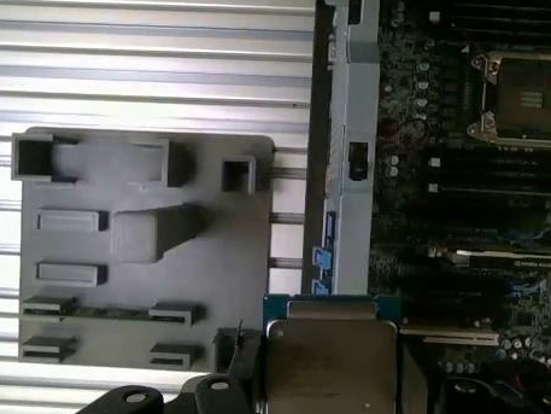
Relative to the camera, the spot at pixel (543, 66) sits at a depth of thirty-eight centimetres.
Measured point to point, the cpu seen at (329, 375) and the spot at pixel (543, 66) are thirty-five centimetres apart.
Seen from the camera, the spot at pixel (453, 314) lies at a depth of thirty-nine centimetres.
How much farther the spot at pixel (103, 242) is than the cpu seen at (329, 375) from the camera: twenty-seven centimetres.
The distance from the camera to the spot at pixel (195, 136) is forty-two centimetres.
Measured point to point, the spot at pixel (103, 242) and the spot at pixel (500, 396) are thirty-eight centimetres apart.
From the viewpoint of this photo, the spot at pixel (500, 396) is ten centimetres away.
